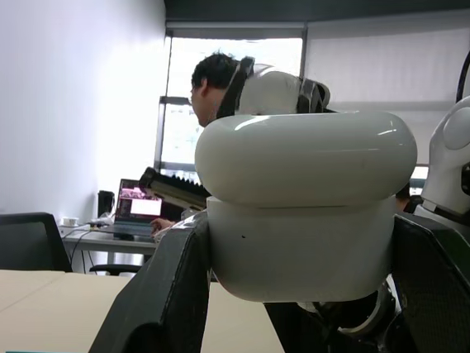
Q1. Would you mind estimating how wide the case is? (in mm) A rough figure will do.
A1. 52 millimetres

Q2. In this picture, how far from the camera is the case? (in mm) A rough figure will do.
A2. 86 millimetres

